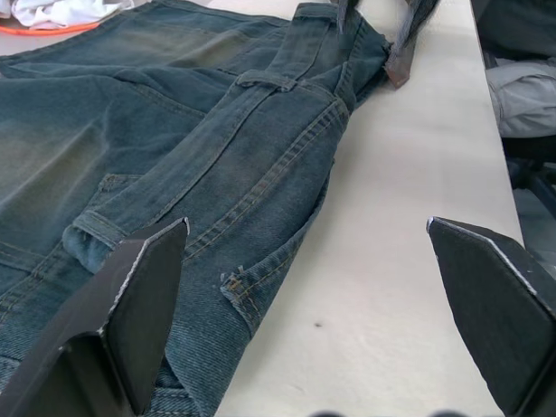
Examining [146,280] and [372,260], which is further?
[372,260]

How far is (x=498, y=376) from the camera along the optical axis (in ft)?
0.234

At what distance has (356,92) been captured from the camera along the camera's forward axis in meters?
0.329

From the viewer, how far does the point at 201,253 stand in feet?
0.654

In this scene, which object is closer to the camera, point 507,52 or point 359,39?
point 359,39

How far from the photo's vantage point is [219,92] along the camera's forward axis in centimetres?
33.1

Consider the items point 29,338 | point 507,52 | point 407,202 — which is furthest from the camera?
point 507,52

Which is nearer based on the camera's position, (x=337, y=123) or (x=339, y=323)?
(x=339, y=323)

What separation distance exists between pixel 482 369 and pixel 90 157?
0.945ft

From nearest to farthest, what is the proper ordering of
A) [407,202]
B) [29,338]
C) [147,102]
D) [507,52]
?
[29,338], [407,202], [147,102], [507,52]

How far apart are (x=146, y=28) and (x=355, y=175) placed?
1.210ft

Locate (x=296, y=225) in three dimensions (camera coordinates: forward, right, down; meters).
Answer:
(0.217, 0.012, 0.010)

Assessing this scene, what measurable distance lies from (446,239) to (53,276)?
21.0 centimetres

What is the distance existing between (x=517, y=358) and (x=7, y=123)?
0.394 m

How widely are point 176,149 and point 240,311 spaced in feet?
0.442

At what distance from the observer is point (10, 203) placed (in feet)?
0.824

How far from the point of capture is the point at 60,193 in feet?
0.841

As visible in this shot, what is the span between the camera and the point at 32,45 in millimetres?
455

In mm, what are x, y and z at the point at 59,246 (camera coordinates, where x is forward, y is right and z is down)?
(220, -135, 23)

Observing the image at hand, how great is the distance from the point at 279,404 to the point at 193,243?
9.4cm

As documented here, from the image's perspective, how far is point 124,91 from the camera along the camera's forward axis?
1.071 feet

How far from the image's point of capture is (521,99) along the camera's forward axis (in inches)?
32.06

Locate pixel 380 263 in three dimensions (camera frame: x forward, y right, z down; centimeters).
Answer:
(21.8, 6.3, 3.4)
